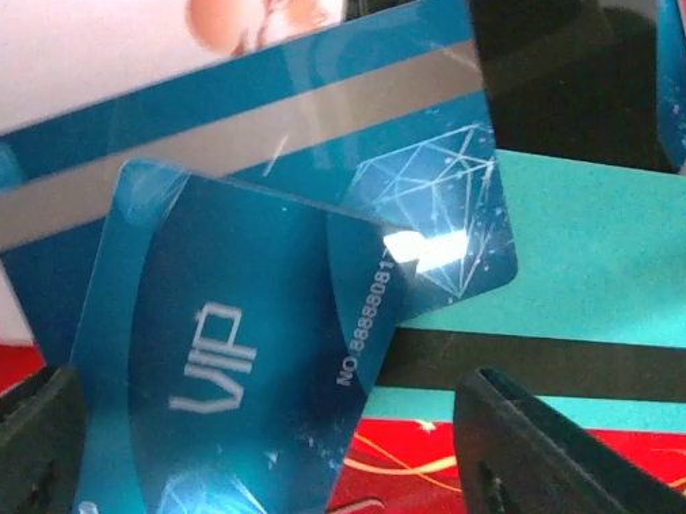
### Would pulling the red card at (399,473) toward the blue VIP card at (251,282) mean dragging it to the left in the image?
yes

### Which side of the red card at (399,473), right or left from the camera's view, can a gripper come in from sideways with no risk of bumping the blue VIP card at (251,282)?
right

